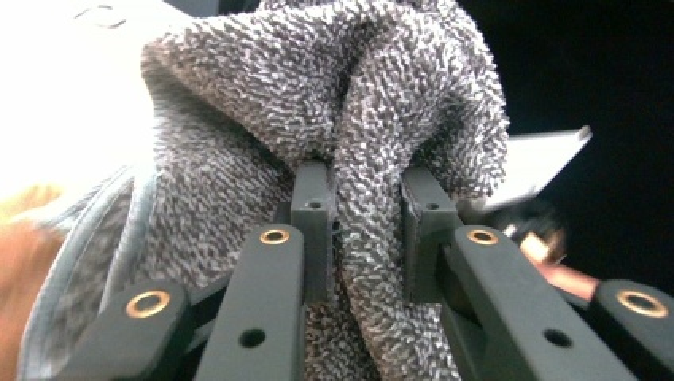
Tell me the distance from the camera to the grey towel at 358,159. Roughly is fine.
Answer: 0.09 metres.
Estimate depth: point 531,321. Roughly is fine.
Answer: Looks like 0.05 metres.
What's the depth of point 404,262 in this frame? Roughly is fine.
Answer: 0.09 metres or so.
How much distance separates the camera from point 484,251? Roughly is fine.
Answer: Looks like 0.07 metres.
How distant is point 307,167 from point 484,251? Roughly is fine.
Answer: They're about 0.05 metres apart.
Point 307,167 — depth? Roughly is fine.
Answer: Maybe 0.10 metres.
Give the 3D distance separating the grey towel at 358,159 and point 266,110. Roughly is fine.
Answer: That's roughly 0.03 metres.
